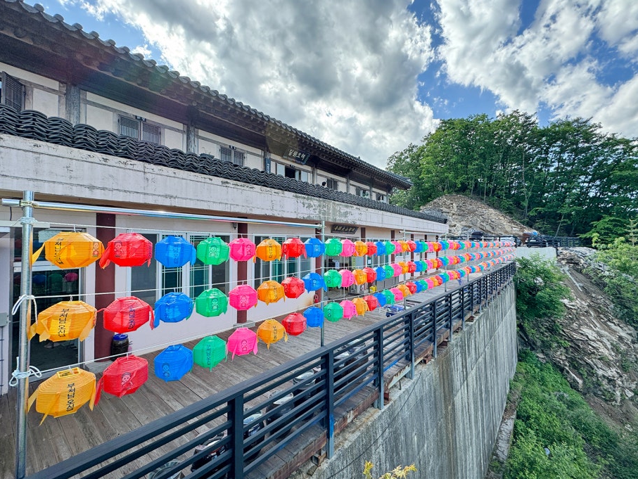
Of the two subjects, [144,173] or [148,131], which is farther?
[148,131]

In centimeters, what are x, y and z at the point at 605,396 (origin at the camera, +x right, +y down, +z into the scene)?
(1436, 783, 1253)

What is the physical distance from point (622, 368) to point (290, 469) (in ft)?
66.7

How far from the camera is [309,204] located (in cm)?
755

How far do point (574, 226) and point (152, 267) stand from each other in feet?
130

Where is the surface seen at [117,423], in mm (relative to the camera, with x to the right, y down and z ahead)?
(-2755, 2517, 3649)

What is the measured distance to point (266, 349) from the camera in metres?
5.92

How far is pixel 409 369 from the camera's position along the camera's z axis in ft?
14.9

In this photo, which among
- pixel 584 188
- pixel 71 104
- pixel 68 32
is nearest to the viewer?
pixel 68 32

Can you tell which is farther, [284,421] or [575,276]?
[575,276]

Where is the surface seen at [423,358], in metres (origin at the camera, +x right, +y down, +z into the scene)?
(2.01, 2.29, 4.94)

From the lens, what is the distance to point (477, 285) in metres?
8.23

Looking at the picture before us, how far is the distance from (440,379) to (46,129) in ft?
26.3

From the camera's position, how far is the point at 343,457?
3073 millimetres

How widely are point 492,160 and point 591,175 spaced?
9.63 meters

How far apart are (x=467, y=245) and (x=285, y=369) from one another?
9.22 metres

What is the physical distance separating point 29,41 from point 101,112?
61.5 inches

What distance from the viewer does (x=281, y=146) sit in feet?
31.7

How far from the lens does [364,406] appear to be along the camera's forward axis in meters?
3.57

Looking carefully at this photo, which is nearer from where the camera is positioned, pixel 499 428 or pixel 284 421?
pixel 284 421

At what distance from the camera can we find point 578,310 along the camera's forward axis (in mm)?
14809

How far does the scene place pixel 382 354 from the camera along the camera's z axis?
3.90 m

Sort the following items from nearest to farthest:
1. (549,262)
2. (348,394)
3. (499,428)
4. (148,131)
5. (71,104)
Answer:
(348,394)
(71,104)
(148,131)
(499,428)
(549,262)
